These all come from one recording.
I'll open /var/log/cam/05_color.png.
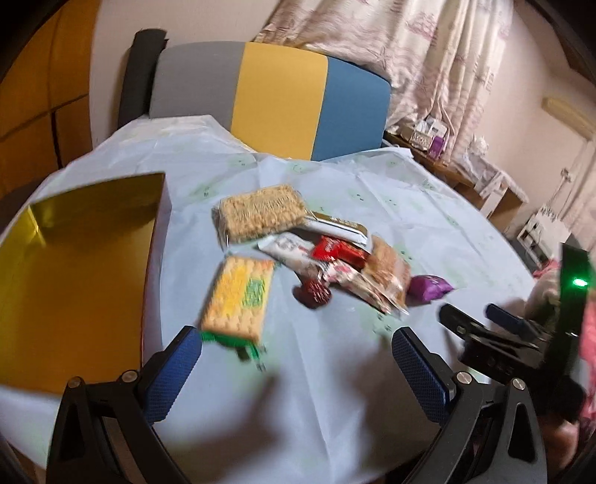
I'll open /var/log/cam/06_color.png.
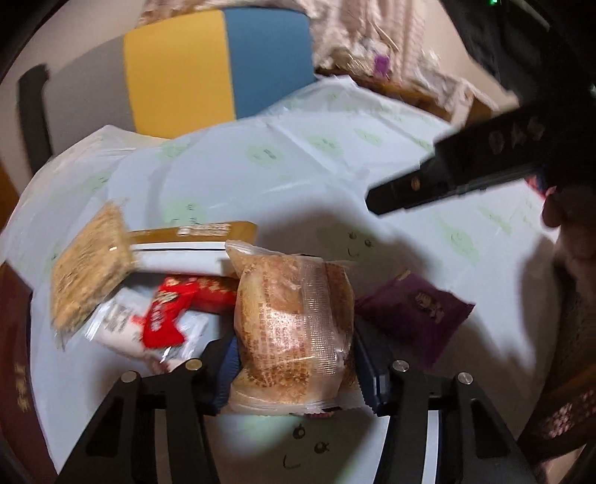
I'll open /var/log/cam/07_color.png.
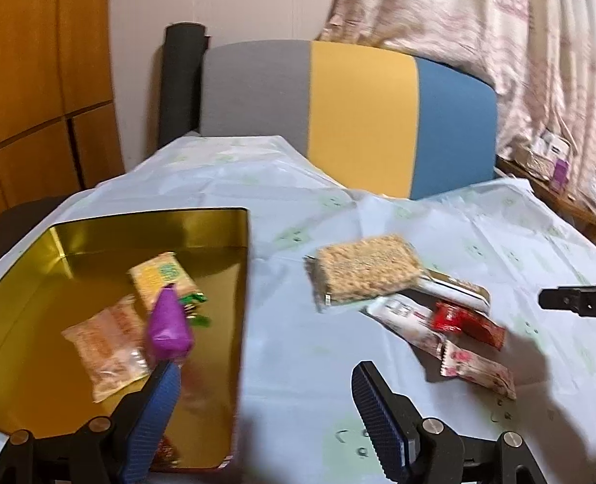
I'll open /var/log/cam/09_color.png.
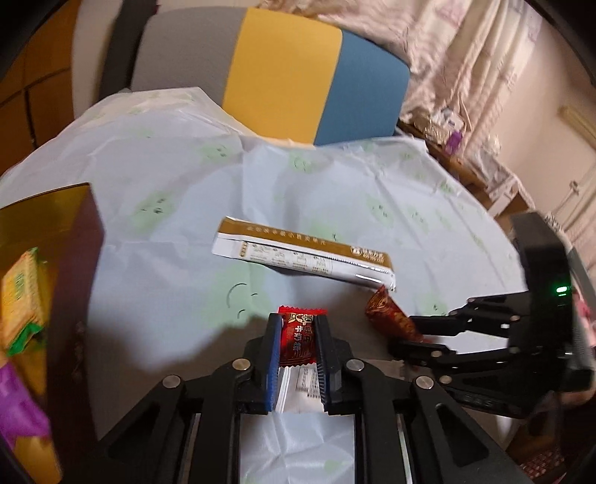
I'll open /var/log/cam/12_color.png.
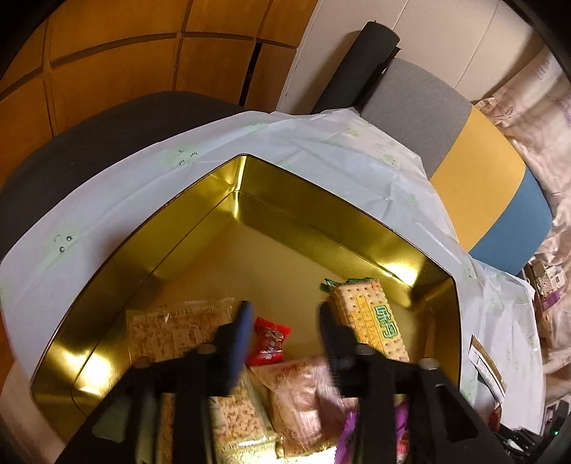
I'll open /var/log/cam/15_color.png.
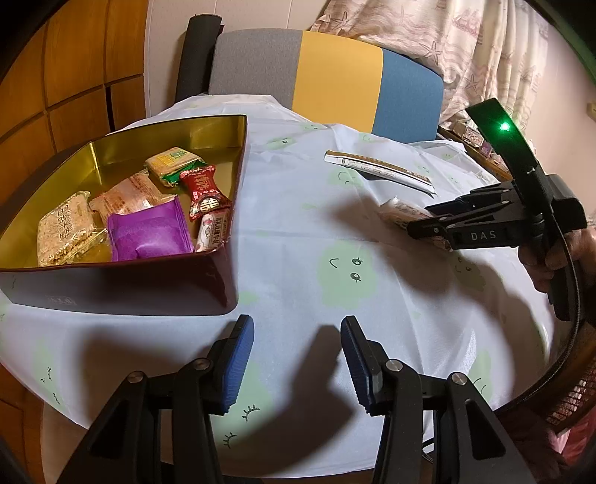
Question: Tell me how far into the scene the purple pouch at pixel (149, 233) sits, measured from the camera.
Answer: 12.3cm

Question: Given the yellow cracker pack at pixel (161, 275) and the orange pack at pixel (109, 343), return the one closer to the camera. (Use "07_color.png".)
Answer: the orange pack

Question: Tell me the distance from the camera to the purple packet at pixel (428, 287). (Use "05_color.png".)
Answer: 23.4cm

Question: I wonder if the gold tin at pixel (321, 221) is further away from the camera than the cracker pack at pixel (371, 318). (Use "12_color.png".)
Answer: yes

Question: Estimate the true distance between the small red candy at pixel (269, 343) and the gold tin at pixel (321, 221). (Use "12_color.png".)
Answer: 13.7cm

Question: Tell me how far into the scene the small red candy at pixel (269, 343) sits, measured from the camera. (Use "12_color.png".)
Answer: 14.2cm

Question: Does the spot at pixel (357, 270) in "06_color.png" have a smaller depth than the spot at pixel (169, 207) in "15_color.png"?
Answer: no

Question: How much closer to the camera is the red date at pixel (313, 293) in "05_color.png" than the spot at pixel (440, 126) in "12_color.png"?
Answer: 35.9cm

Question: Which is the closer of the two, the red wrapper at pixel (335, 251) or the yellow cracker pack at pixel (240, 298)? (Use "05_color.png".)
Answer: the yellow cracker pack

